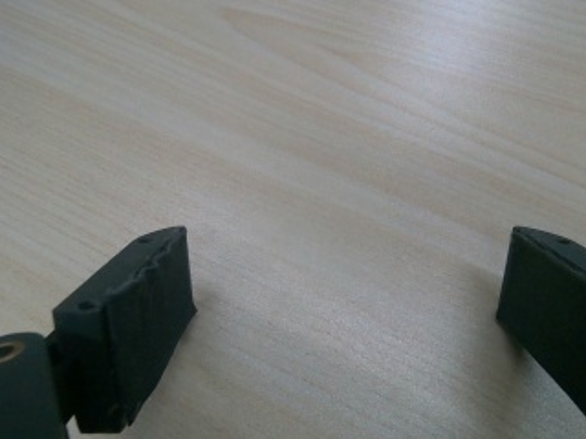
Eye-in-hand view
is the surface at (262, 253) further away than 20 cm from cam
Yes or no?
no
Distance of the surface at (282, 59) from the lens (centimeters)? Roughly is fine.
15
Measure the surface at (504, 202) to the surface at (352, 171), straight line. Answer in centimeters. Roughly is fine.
5
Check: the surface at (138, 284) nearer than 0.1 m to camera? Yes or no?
yes
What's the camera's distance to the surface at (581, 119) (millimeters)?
131
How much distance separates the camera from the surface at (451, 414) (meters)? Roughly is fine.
0.09
